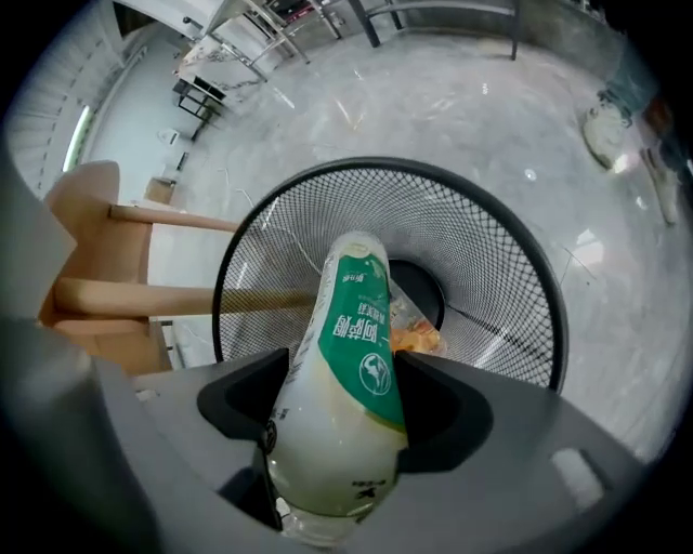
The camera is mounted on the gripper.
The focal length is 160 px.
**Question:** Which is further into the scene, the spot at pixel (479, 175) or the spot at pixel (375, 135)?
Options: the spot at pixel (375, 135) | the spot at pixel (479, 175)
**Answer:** the spot at pixel (375, 135)

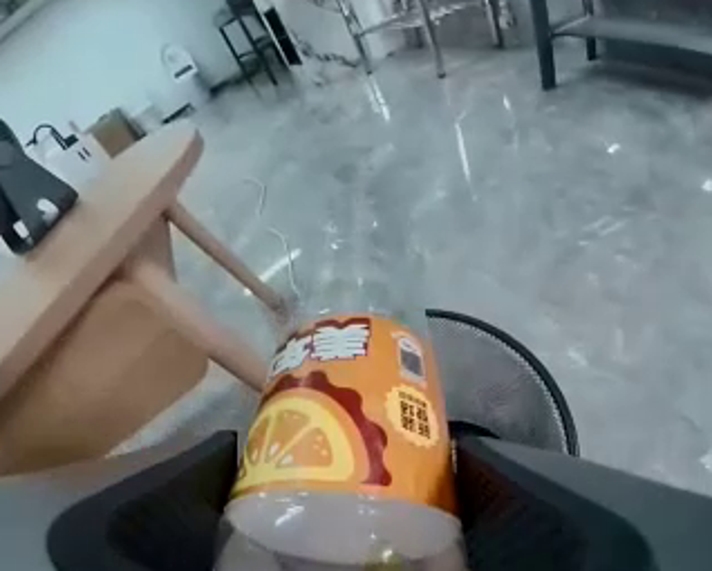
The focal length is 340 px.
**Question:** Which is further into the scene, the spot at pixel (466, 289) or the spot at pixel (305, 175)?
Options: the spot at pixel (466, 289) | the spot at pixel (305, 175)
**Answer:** the spot at pixel (305, 175)

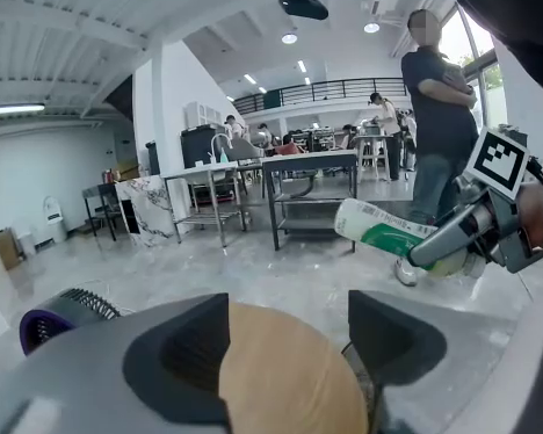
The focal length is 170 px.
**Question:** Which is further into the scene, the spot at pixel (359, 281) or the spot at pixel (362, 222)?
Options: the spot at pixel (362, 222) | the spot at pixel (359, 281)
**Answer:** the spot at pixel (359, 281)

